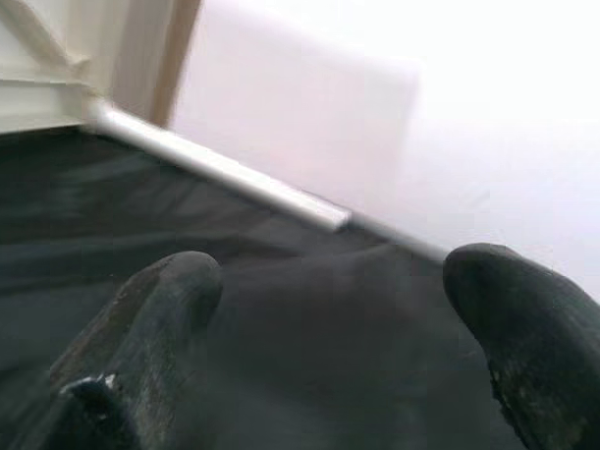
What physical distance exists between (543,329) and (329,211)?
426mm

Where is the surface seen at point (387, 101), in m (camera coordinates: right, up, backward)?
(0.128, 0.180, -0.580)

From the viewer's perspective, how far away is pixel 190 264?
0.086 metres

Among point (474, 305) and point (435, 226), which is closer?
point (474, 305)

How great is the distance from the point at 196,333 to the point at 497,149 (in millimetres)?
593

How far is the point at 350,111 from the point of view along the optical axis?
0.591 m

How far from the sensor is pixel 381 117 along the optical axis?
58.7cm

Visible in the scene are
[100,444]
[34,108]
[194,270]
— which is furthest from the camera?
[34,108]

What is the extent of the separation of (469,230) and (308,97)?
1.035ft

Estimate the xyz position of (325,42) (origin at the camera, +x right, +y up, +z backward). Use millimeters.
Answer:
(37, 262, -569)

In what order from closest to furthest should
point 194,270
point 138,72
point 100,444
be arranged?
point 100,444 → point 194,270 → point 138,72

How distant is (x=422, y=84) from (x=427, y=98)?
0.068 feet

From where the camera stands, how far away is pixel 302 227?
47.0 cm

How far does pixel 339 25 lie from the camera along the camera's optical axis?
55.9 centimetres

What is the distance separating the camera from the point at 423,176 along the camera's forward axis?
0.598 m

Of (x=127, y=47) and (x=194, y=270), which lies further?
(x=127, y=47)

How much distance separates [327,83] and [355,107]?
0.055 m

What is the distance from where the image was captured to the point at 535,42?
0.521m

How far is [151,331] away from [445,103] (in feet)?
1.922

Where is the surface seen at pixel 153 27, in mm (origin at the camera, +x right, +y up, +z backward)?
(-193, 261, -522)

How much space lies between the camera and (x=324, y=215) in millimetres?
485

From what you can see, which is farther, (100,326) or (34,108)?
(34,108)

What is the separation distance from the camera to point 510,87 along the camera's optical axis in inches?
21.49
